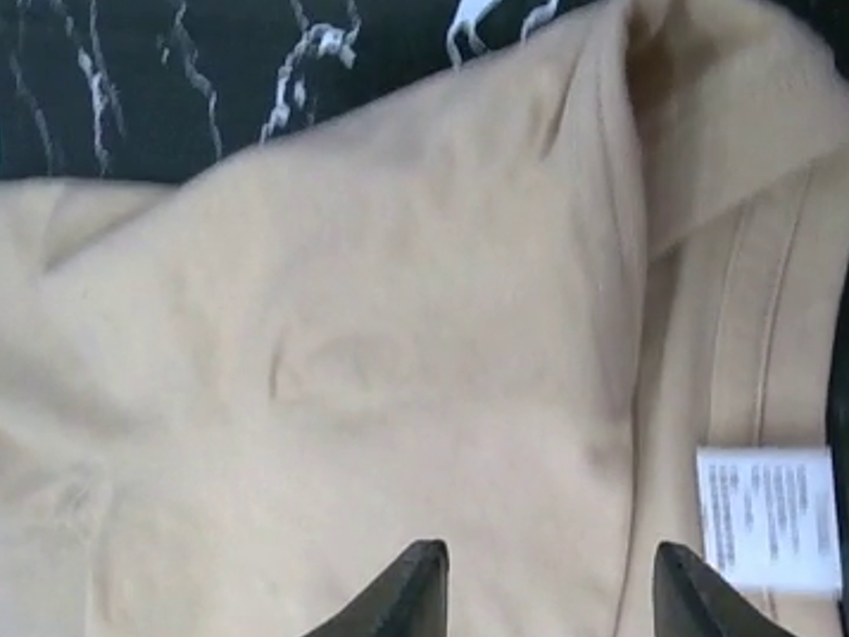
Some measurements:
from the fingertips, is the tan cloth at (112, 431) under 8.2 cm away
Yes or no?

No

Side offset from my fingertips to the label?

Right: 4.5 cm

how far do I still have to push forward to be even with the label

3.4 cm

